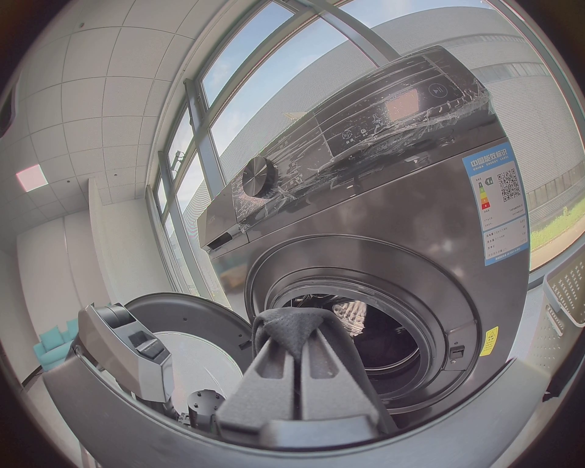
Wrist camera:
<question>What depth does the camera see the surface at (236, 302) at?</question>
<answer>about 372 mm</answer>
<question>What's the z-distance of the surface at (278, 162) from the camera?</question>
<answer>about 200 mm</answer>
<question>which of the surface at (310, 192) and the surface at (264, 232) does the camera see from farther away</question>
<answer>the surface at (264, 232)</answer>
